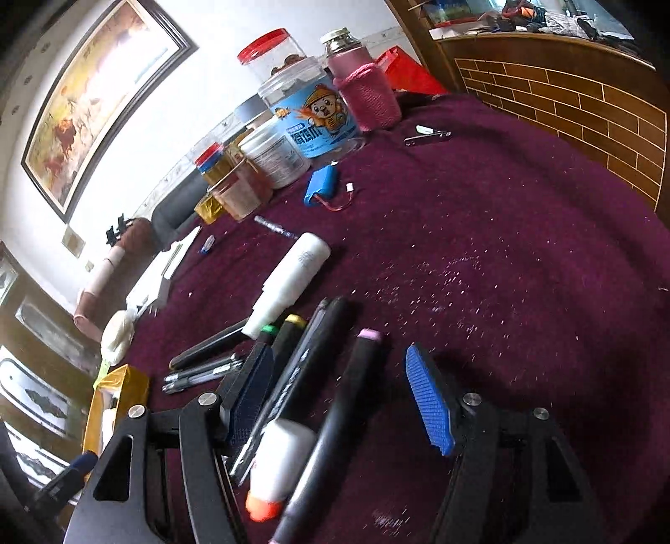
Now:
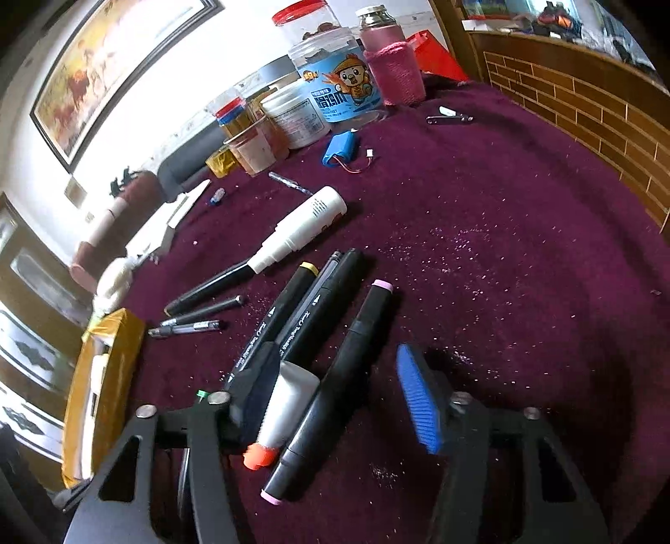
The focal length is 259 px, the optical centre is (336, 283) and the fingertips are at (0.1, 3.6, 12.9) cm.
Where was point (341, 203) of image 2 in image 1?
[325, 249]
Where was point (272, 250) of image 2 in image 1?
[265, 310]
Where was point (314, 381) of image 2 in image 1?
[311, 436]
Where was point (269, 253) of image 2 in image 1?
[262, 314]
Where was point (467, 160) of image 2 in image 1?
[449, 181]
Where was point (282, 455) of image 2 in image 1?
[286, 508]
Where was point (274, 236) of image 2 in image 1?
[264, 294]
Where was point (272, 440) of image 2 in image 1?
[275, 495]
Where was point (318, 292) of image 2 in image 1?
[307, 346]
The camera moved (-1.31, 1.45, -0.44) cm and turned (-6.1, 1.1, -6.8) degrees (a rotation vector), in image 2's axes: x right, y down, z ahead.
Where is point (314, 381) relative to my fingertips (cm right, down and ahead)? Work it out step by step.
Same point in image 1: (311, 436)
Lens distortion: too large to triangulate
Depth by eye ~ 12.7 cm
Right of the camera ~ -1.1 cm
Down from the camera ~ 5.1 cm
Offset = (right, down, depth) - fingertips = (-1.1, 5.1, 12.7) - (0.1, 3.6, 12.9) = (-1.2, 1.5, -0.2) cm
Between the fingers? maybe
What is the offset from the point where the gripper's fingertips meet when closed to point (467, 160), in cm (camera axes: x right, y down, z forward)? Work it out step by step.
Same point in image 1: (449, 181)
Lens distortion: too large to triangulate
Depth by eye ~ 20.0 cm
Right of the camera ~ 12.3 cm
Down from the camera ~ -11.5 cm
Offset = (right, down, depth) - fingertips = (12.3, -11.5, 20.0) - (0.1, 3.6, 12.9) = (12.2, -15.1, 7.1) cm
Between the fingers? no
